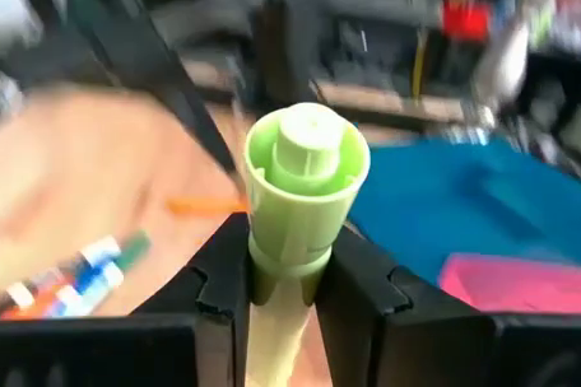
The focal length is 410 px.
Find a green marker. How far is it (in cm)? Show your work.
Position in the image: (307, 159)
Opposite edges: (249, 206), (351, 202)
Apparent size = √((351 - 249)² + (206 - 202)²) = 102 px
Real size ≈ 1.7 cm
Depth = focal length × real size / apparent size = 410 × 1.7 / 102 = 6.8 cm
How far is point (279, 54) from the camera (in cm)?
20.7
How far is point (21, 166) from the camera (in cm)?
46.0
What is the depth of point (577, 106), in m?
2.885
